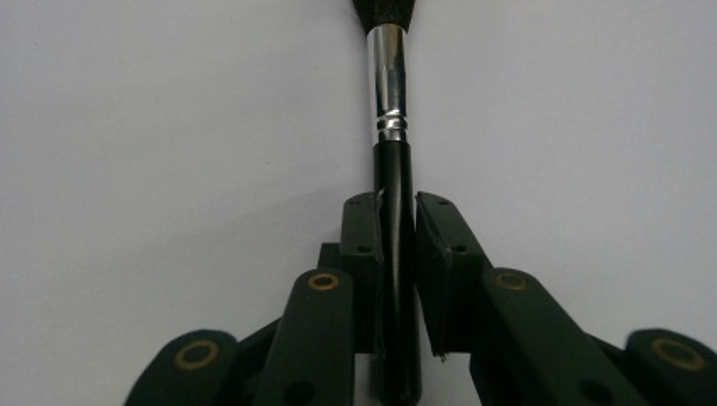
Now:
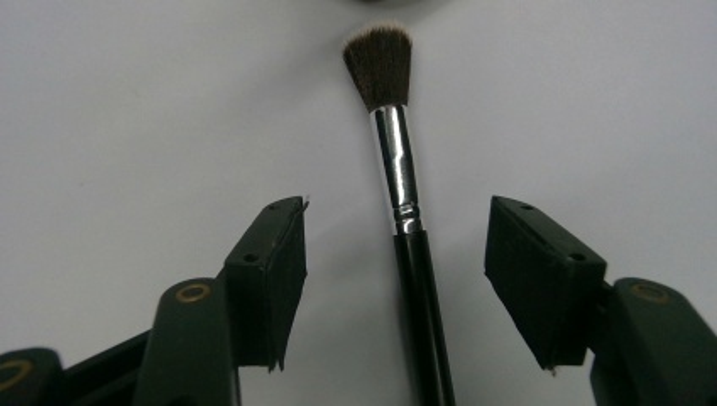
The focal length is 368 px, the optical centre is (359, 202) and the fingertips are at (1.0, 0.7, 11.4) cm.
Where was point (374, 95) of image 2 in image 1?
[371, 7]
